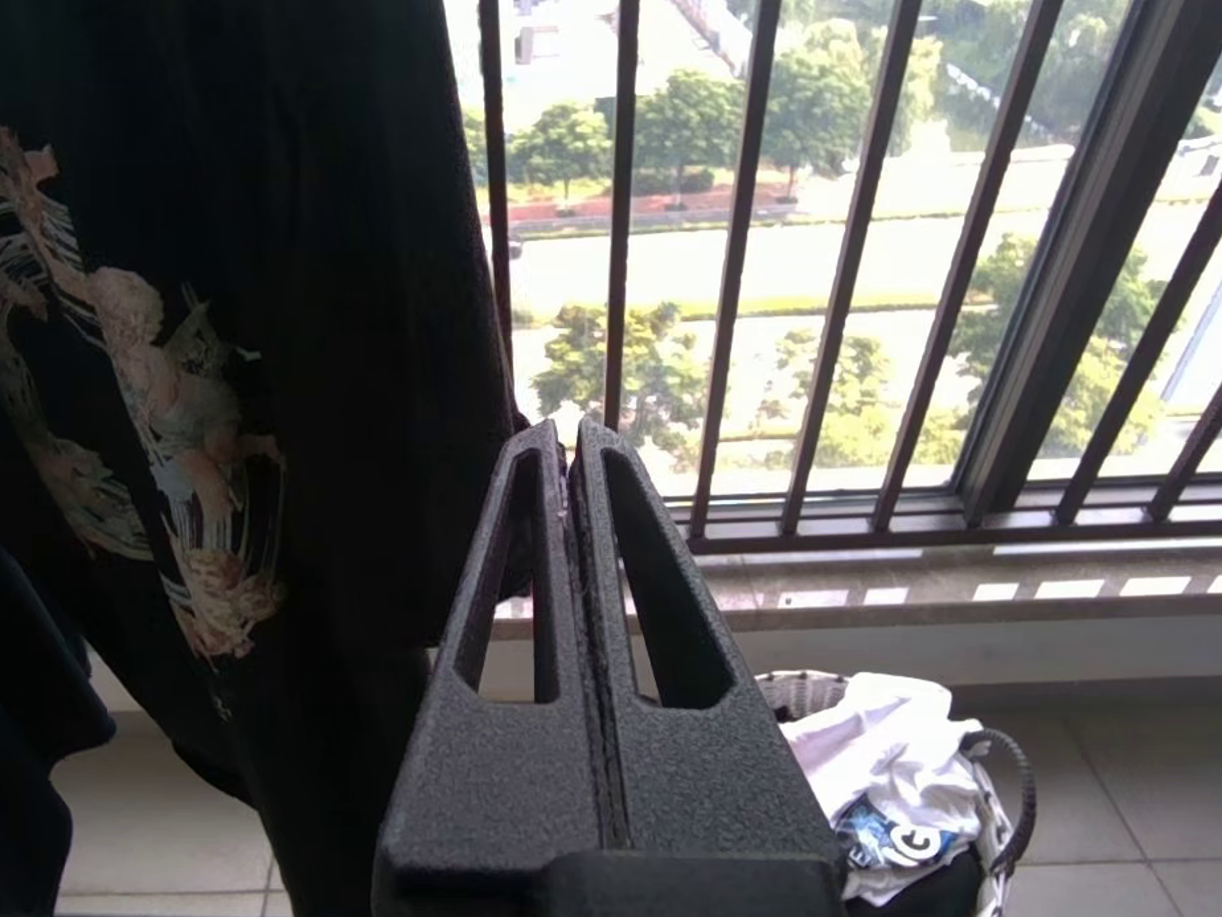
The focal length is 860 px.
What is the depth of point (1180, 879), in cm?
113.0
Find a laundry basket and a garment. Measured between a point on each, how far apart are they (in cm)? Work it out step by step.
Laundry basket: at (802, 694), depth: about 101.2 cm
Garment: at (890, 776), depth: about 90.1 cm
Offset across the image: about 8.1 cm
Depth offset = 101.2 - 90.1 = 11.1 cm
Distance = sqrt(offset across the image^2 + depth offset^2) = sqrt(8.1^2 + 11.1^2) = 13.7 cm
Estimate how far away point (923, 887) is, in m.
0.831
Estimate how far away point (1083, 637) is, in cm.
120.1
